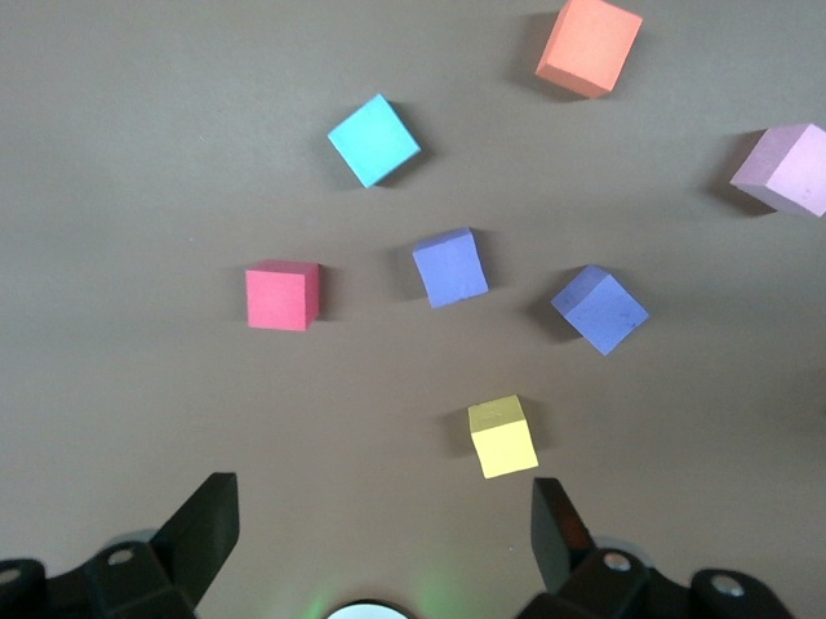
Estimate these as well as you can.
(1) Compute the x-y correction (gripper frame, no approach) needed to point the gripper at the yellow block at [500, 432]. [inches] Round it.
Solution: 4 inches to the right, 4 inches down.
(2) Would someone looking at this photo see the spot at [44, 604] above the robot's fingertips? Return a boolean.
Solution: False.
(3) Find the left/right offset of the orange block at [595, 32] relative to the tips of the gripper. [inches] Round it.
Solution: 6 inches to the right.
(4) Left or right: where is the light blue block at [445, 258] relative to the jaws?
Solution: Right.
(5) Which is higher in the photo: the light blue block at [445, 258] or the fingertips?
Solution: The light blue block at [445, 258].
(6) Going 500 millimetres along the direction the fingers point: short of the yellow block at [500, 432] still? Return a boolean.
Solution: False
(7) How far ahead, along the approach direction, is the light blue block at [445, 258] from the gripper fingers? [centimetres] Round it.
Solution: 32 centimetres.
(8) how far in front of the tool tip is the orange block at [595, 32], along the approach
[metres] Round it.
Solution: 0.28 metres.
